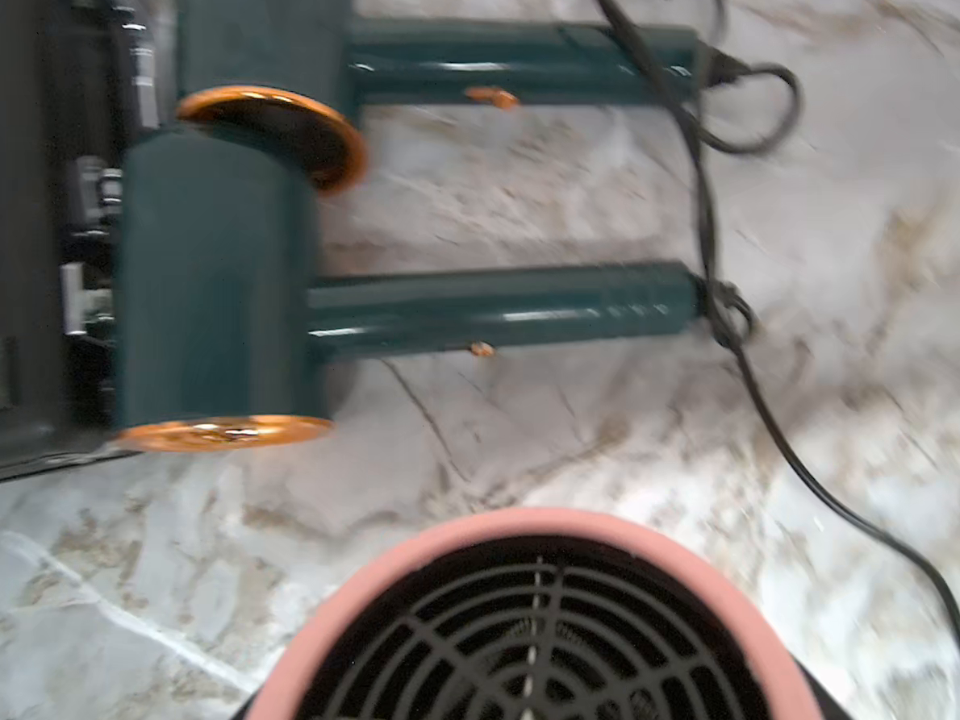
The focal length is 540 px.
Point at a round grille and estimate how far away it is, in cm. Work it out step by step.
Position in the image: (535, 692)
Edges: (310, 686), (756, 684)
Size in the image = sqrt((756 - 310)**2 + (686 - 684)**2) = 446 px
Real size ~ 5.5 cm
Distance from the camera = focal length * real size / size in the image = 540 * 5.5 / 446 = 6.7 cm
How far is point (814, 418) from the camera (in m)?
0.27
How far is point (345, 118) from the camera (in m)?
0.22
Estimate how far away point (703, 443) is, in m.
0.26
